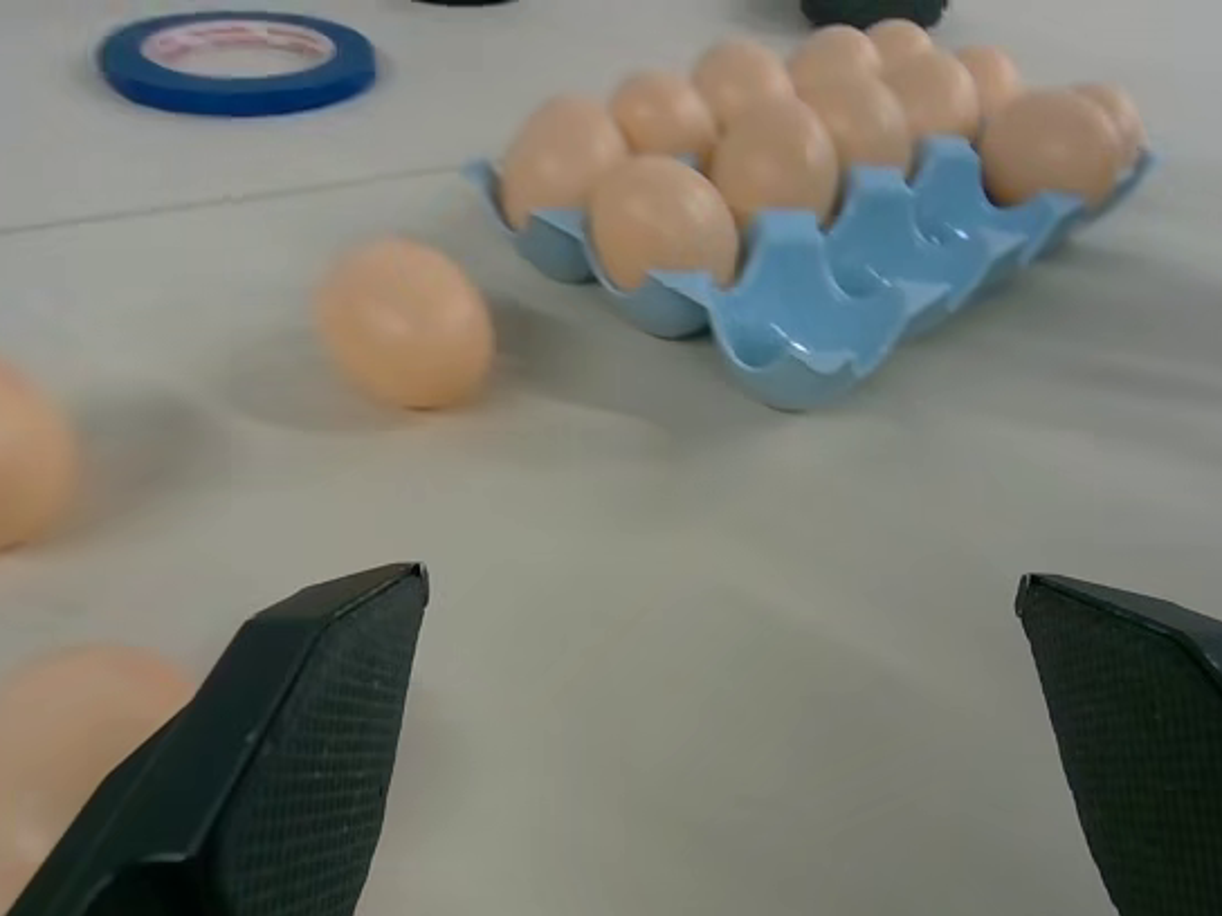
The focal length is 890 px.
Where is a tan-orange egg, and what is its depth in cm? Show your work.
Position in the image: (569, 140)
Edge pixels: (506, 219), (603, 106)
Size in pixels = √((603 - 506)² + (219 - 106)²) = 149 px
Actual size ≈ 4.4 cm
Depth = focal length · actual size / size in pixels = 890 · 4.4 / 149 = 26.3 cm
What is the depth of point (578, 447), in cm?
22.1
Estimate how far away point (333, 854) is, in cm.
7.5
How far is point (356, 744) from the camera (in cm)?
8.1
